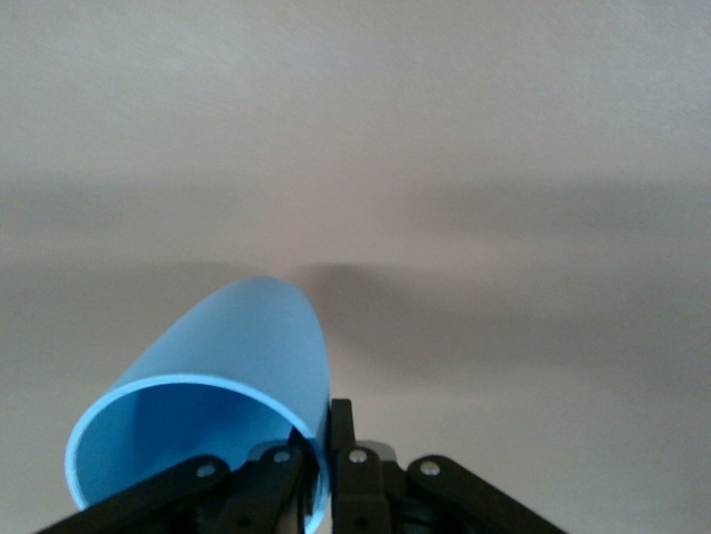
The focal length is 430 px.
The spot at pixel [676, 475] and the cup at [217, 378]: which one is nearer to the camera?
cup at [217, 378]

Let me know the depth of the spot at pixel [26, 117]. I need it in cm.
25.5

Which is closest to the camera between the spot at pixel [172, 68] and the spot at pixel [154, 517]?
spot at pixel [154, 517]

